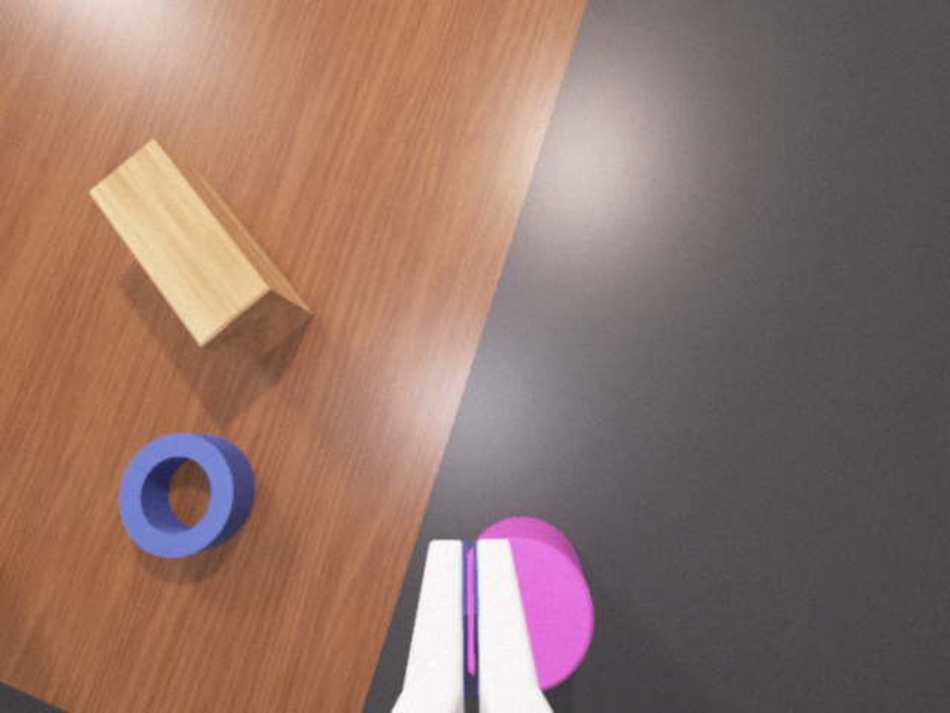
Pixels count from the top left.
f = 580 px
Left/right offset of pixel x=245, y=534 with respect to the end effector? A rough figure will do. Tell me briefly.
0.10 m to the left or so.
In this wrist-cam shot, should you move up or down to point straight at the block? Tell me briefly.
Looks like up.
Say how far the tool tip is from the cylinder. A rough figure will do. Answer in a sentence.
It's 0.09 m.
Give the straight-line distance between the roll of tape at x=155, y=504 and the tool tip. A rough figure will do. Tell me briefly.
Around 0.20 m to the roll of tape.
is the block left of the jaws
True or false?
true
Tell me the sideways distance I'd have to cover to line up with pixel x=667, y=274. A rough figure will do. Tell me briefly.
0.09 m to the right or so.
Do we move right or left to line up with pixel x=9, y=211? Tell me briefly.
Left, no doubt.
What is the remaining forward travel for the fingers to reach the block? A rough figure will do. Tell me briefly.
About 0.15 m along the axis.
